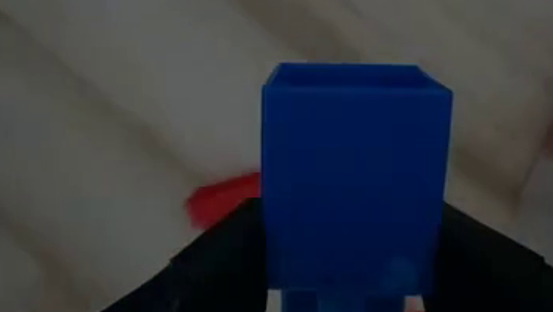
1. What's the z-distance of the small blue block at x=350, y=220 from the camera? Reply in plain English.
From where the picture was taken, the small blue block at x=350, y=220 is about 9.0 centimeters away.
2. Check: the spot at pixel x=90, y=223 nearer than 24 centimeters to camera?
no
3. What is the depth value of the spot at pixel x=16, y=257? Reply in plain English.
Measured from the camera, the spot at pixel x=16, y=257 is 40.8 centimeters away.
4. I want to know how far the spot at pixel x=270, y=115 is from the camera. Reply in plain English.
From the viewpoint of this photo, the spot at pixel x=270, y=115 is 8.6 centimeters away.
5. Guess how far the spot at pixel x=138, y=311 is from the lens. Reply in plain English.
Measured from the camera, the spot at pixel x=138, y=311 is 6.2 centimeters away.
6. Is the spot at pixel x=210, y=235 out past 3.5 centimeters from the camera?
yes
